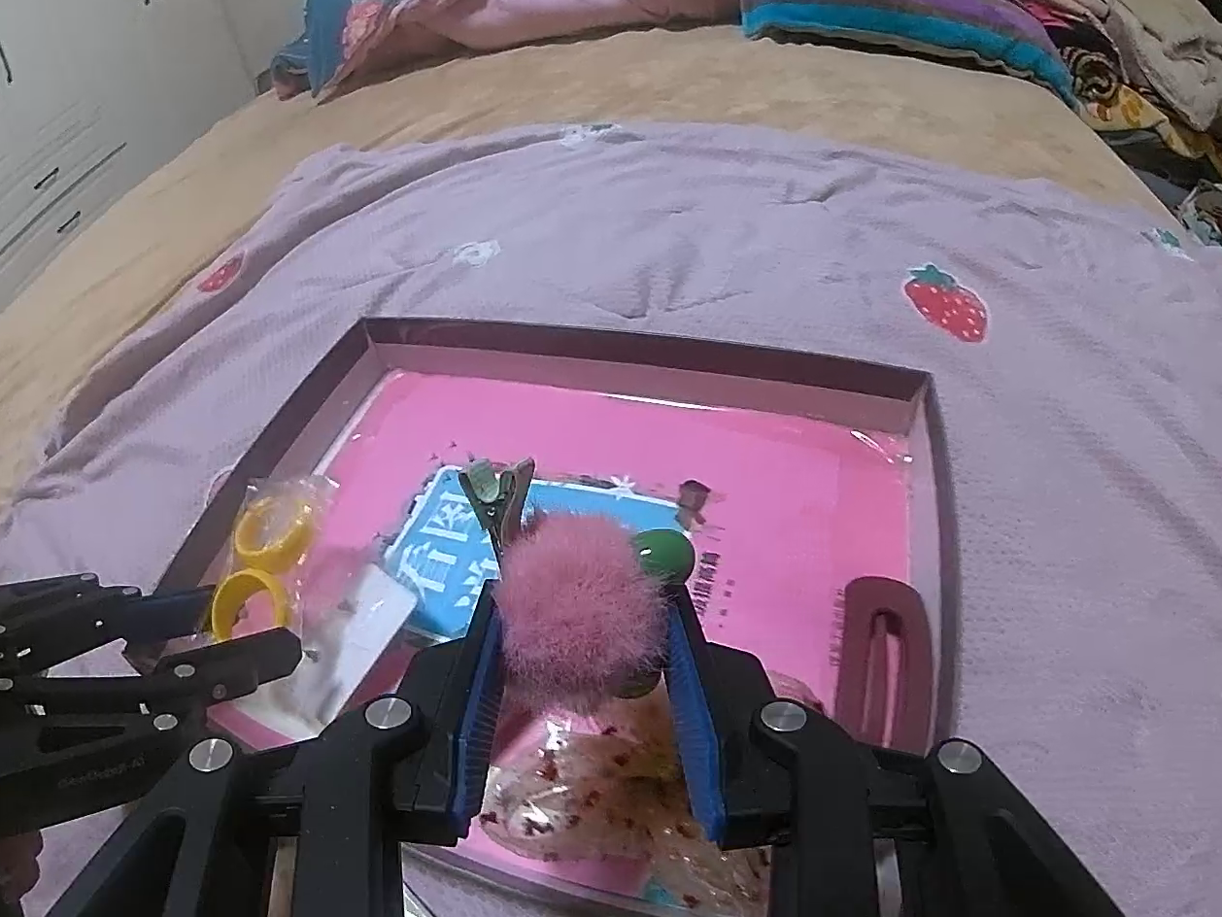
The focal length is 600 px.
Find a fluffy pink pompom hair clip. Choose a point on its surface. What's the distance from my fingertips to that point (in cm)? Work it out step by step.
Where the fingertips would meet: at (589, 618), depth: about 12.9 cm
Fluffy pink pompom hair clip: at (576, 600), depth: about 10.1 cm
Ahead = object depth - fingertip depth = 10.1 - 12.9 = -2.8 cm
Right of the fingertips: about -0.2 cm
Down from the fingertips: about -1.1 cm
Straight-line distance = sqrt(ahead^2 + right^2 + down^2) = sqrt((-2.8)^2 + (-0.2)^2 + (-1.1)^2) = 3.0 cm
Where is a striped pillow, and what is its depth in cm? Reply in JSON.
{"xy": [901, 20], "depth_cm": 68.2}
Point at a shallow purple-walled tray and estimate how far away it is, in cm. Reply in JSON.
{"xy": [637, 346], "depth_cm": 27.9}
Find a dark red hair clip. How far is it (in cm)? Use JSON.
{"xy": [880, 649], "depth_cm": 17.4}
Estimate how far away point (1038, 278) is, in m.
0.307
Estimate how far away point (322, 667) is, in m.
0.209
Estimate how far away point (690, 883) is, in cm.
12.9
